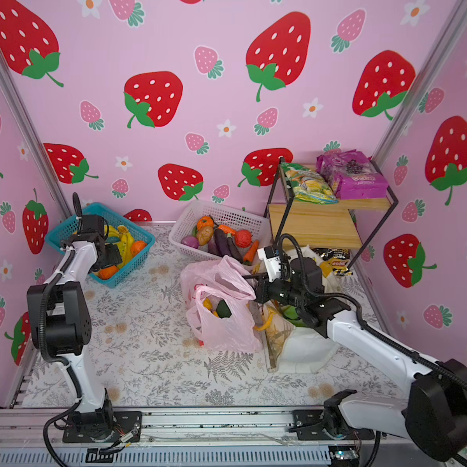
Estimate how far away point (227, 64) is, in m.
0.818
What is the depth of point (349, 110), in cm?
91.7
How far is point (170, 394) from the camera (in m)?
0.809
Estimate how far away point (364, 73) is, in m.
0.831
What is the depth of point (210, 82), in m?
0.851
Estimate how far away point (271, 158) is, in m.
1.037
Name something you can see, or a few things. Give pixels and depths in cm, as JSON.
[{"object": "white paper grocery bag", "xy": [306, 350], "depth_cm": 76.2}, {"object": "white plastic basket", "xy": [188, 214], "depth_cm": 117.2}, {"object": "purple snack bag", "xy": [352, 174], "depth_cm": 79.6}, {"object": "small orange pumpkin", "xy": [204, 221], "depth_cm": 117.7}, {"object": "black wire wooden shelf", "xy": [291, 222], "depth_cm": 86.4}, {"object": "green yellow snack bag", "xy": [307, 187], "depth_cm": 79.8}]
